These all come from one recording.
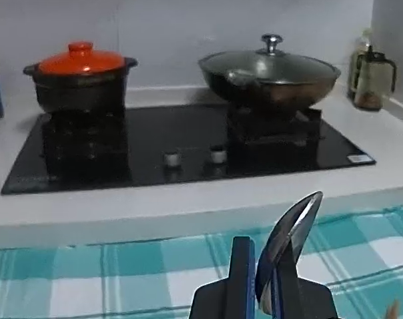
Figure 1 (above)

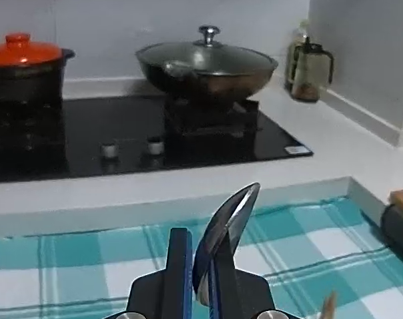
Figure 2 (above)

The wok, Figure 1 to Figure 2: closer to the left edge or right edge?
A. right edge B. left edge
B
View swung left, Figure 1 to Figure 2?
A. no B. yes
A
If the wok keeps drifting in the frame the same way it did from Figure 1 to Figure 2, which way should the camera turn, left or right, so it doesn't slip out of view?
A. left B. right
A
